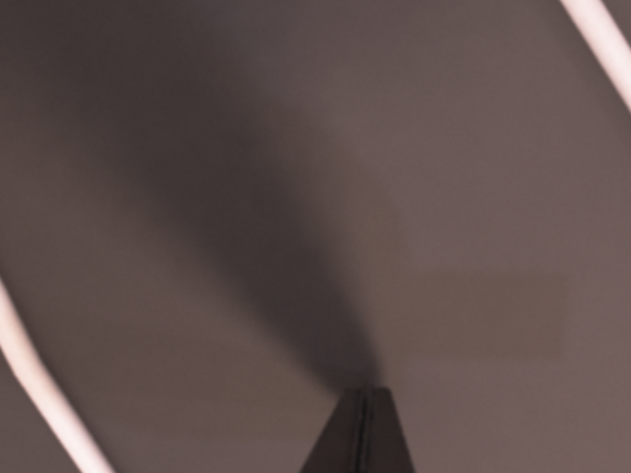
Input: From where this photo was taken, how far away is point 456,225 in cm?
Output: Approximately 10.7 cm
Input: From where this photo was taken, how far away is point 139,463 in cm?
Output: Approximately 14.4 cm
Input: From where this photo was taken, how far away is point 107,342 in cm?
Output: Approximately 13.2 cm
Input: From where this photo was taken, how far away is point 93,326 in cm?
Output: Approximately 13.1 cm
